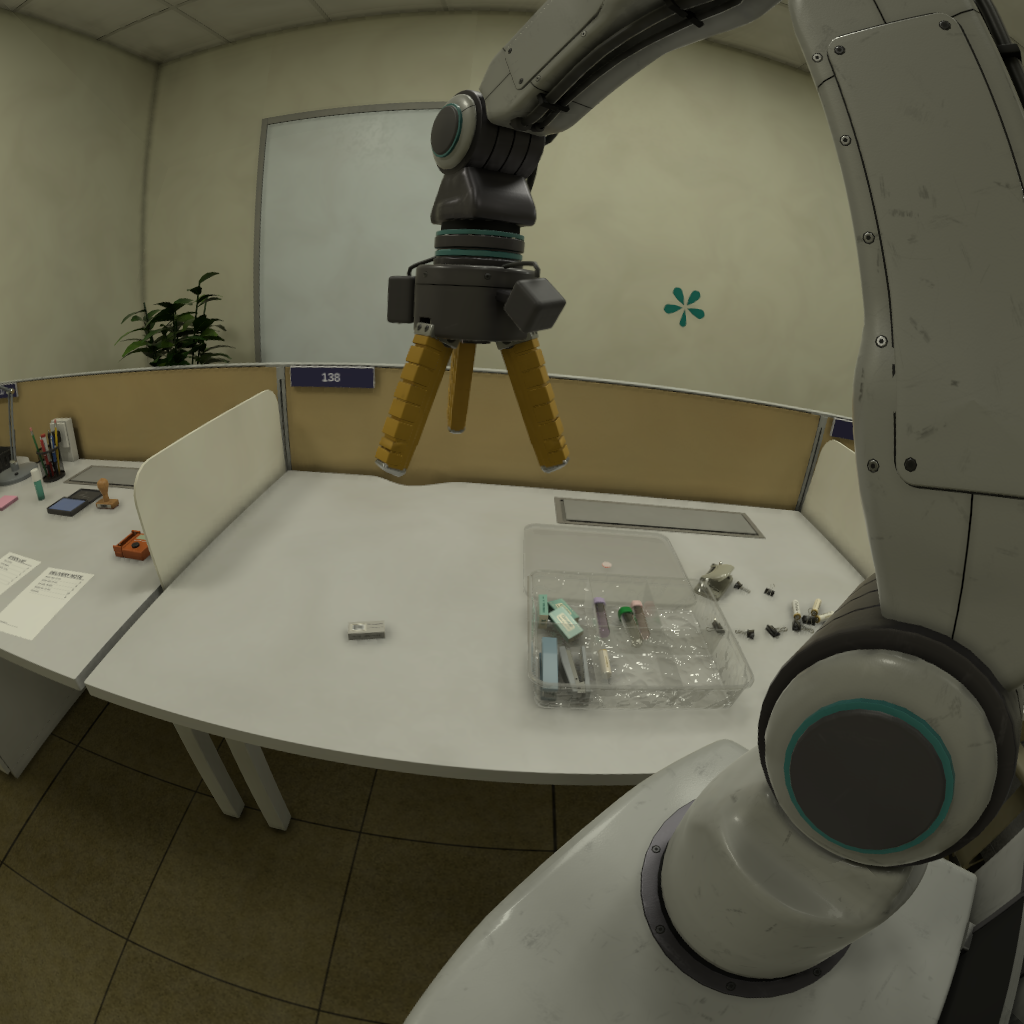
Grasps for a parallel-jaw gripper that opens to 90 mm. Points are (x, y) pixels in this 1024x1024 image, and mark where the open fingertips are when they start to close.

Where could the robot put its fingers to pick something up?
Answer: [[363, 649], [371, 617]]

